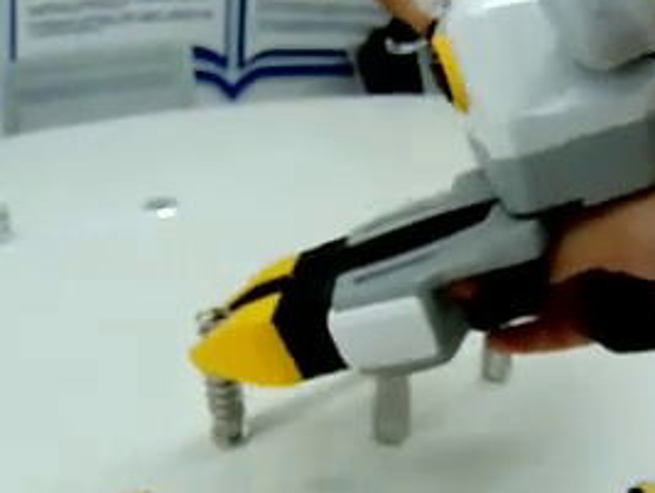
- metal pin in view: True.
